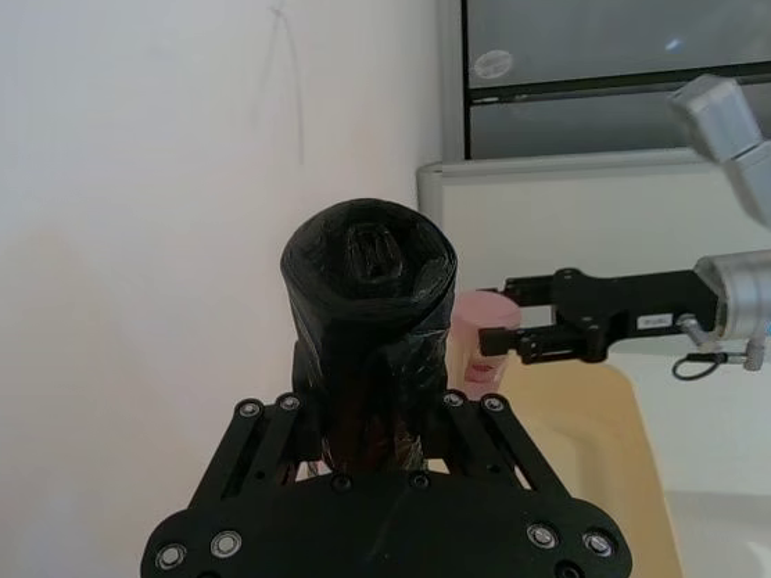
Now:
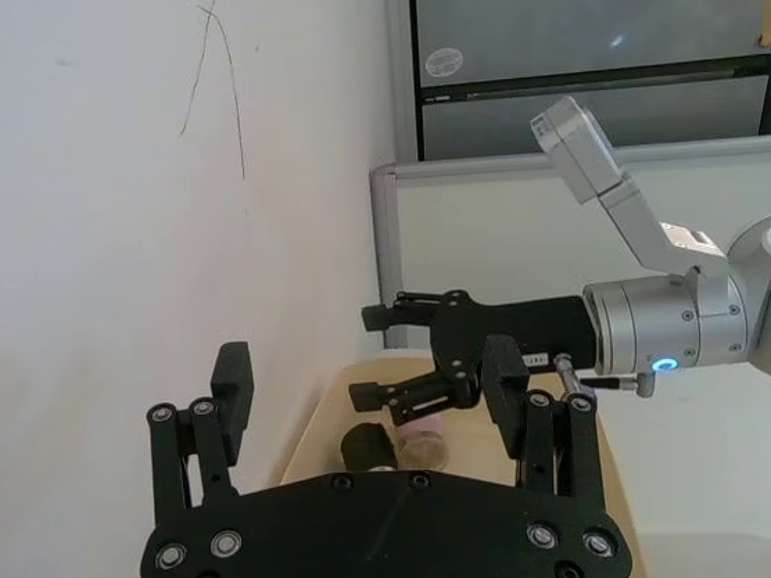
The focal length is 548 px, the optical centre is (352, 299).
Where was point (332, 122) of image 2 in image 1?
[383, 120]
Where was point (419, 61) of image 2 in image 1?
[468, 63]
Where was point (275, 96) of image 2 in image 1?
[332, 93]
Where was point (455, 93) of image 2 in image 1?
[504, 95]
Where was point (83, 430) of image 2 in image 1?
[164, 381]
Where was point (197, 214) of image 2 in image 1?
[262, 198]
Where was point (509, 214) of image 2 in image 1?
[555, 214]
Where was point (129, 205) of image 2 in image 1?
[207, 186]
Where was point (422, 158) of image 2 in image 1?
[468, 157]
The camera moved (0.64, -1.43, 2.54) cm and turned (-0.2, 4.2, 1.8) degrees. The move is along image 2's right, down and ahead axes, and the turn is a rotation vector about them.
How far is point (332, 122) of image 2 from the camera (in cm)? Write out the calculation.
In image 1: (383, 120)
Lens distortion: small
Without the rotation = (383, 120) rotated by (0.2, -4.2, -1.8) degrees = (337, 118)
Disparity in x = 337 - 332 = 5 px, too small to triangulate
Estimated depth ~ 69.8 cm
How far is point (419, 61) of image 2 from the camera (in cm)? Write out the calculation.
In image 1: (468, 63)
Lens distortion: small
Without the rotation = (468, 63) rotated by (0.2, -4.2, -1.8) degrees = (419, 61)
Disparity in x = 419 - 419 = 0 px, too small to triangulate
Estimated depth ~ 128.8 cm
